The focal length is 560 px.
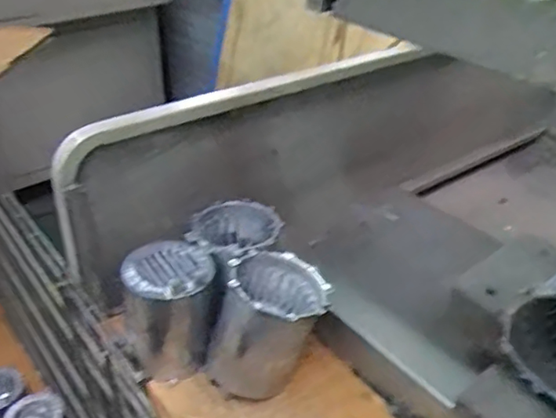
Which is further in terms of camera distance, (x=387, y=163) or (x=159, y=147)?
(x=387, y=163)

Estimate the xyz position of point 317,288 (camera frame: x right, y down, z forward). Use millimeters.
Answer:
(39, 79, 555)

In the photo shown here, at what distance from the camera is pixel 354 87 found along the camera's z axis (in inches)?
29.27

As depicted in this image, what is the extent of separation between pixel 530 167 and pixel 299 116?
63.4cm

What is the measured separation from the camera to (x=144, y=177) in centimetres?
60.5

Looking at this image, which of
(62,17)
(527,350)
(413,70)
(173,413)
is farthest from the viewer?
(62,17)

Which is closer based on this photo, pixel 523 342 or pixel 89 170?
pixel 523 342

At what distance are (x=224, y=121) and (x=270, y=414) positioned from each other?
312mm

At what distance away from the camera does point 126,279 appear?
20.48 inches

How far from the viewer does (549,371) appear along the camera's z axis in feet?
1.459

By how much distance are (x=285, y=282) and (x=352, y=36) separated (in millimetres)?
1222

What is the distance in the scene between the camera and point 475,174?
109.0 cm

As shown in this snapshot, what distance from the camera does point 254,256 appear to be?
22.22 inches

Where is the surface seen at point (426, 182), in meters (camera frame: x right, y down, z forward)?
(0.266, -0.048, 1.002)

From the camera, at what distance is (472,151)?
1014mm

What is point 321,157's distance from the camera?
2.604ft

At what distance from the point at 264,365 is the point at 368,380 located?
0.417ft

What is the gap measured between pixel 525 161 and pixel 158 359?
0.881 m

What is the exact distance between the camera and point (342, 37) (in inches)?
64.04

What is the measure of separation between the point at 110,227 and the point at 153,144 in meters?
0.102

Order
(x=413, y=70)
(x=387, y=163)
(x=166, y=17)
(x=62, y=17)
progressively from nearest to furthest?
(x=413, y=70)
(x=387, y=163)
(x=62, y=17)
(x=166, y=17)

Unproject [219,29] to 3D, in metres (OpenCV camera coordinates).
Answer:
(-0.229, -0.698, 2.177)

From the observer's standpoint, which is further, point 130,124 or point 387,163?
point 387,163
